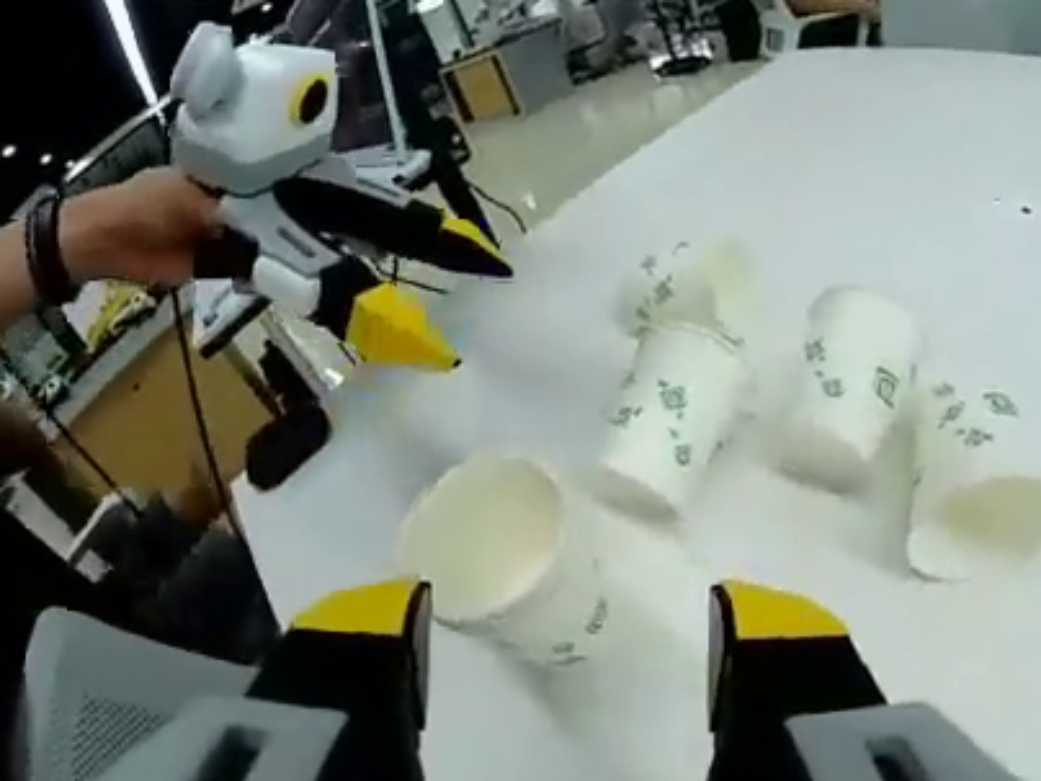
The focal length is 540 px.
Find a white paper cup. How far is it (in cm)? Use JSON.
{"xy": [673, 411], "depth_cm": 25.1}
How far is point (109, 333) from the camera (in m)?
1.482
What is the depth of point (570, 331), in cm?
43.7
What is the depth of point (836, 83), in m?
0.704
